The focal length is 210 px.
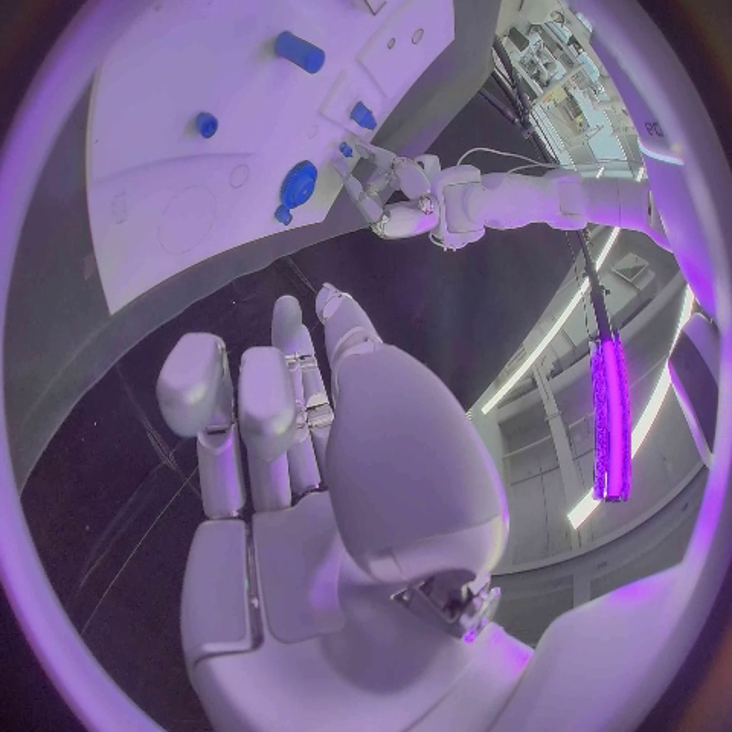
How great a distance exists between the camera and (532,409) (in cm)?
209.3

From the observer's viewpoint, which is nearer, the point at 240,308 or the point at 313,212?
the point at 313,212

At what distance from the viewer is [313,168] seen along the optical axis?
0.230m

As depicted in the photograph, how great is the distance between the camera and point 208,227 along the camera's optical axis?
6.70 inches

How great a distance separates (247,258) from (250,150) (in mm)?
161

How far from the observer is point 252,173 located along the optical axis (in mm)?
167

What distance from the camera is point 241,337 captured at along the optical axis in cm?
69.6

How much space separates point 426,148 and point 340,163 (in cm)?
46.3

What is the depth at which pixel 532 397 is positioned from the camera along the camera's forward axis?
2.141 meters

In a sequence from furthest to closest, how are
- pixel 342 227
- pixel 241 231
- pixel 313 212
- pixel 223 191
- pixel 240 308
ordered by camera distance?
pixel 240 308 > pixel 342 227 > pixel 313 212 > pixel 241 231 > pixel 223 191

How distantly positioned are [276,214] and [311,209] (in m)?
0.108

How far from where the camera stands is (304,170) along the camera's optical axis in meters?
0.218

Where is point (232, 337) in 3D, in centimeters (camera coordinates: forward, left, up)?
(67.0, 46.1, 8.0)

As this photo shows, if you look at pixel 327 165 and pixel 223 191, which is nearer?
pixel 223 191

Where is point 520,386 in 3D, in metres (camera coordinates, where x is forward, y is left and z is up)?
(2.360, -2.277, -0.242)

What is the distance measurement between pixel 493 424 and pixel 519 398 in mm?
520

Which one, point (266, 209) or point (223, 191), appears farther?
point (266, 209)

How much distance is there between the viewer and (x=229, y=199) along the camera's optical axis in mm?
169

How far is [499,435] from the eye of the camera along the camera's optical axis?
239.4cm

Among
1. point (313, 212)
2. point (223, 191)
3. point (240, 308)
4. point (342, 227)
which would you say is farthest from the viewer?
point (240, 308)

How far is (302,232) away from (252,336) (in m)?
0.473

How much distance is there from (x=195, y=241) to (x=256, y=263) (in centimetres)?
15.1

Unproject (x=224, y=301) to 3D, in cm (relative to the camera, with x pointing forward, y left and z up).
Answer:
(66.5, 50.1, 19.2)
